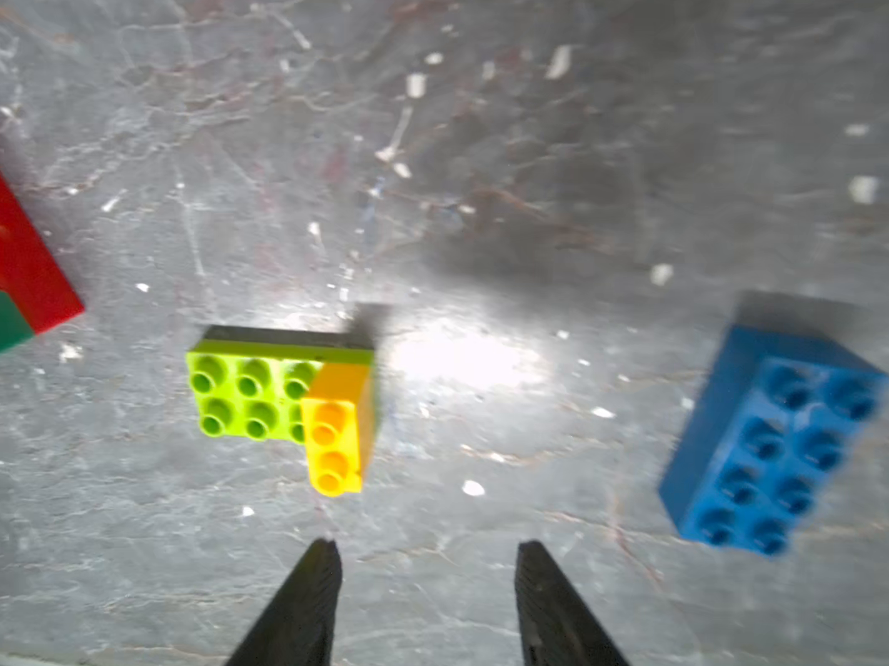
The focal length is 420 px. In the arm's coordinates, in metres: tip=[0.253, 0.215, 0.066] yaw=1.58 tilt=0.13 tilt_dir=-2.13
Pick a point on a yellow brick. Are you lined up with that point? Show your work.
Yellow brick: at (336, 435)
Going straight down, the gripper lands at: (454, 405)
Error right in the image: about -0.032 m
Error up in the image: about 0.006 m, after correcting for the viewing angle (in raw pixels, the point is below the landing spot)
Image right, in the arm's axes = (cos(yaw), sin(yaw)) = (cos(1.58), sin(1.58)) = (-0.009, 1.000)
Image up, in the arm's axes = (-sin(yaw), cos(yaw)) = (-1.000, -0.009)
Move = error right * image right + error up * image up = -0.032 * (-0.009, 1.000) + 0.006 * (-1.000, -0.009) = (-0.006, -0.032) m
Target = tip + move = (0.253, 0.215) + (-0.006, -0.032) = (0.247, 0.183) m
Distance to move = sqrt((-0.006)^2 + (-0.032)^2) = 0.033 m
Lined up (within 0.02 m)? 0.033 >= 0.02, so no
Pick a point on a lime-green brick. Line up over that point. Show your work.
Lime-green brick: at (245, 383)
Going straight down, the gripper lands at: (454, 405)
Error right in the image: about -0.070 m
Error up in the image: about 0.010 m
Image right, in the arm's axes = (cos(yaw), sin(yaw)) = (cos(1.58), sin(1.58)) = (-0.009, 1.000)
Image up, in the arm's axes = (-sin(yaw), cos(yaw)) = (-1.000, -0.009)
Move = error right * image right + error up * image up = -0.070 * (-0.009, 1.000) + 0.010 * (-1.000, -0.009) = (-0.009, -0.070) m
Target = tip + move = (0.253, 0.215) + (-0.009, -0.070) = (0.244, 0.145) m
Distance to move = sqrt((-0.009)^2 + (-0.070)^2) = 0.071 m
Lined up to begin with (within 0.02 m)? 0.071 >= 0.02, so no
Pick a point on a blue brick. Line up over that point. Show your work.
Blue brick: at (775, 444)
Going straight down, the gripper lands at: (454, 405)
Error right in the image: about 0.092 m
Error up in the image: about 0.008 m, after correcting for the viewing angle (in raw pixels, the point is below the landing spot)
Image right, in the arm's axes = (cos(yaw), sin(yaw)) = (cos(1.58), sin(1.58)) = (-0.009, 1.000)
Image up, in the arm's axes = (-sin(yaw), cos(yaw)) = (-1.000, -0.009)
Move = error right * image right + error up * image up = 0.092 * (-0.009, 1.000) + 0.008 * (-1.000, -0.009) = (-0.009, 0.092) m
Target = tip + move = (0.253, 0.215) + (-0.009, 0.092) = (0.244, 0.307) m
Distance to move = sqrt((-0.009)^2 + 0.092^2) = 0.092 m
Lined up to begin with (within 0.02 m)? 0.092 >= 0.02, so no
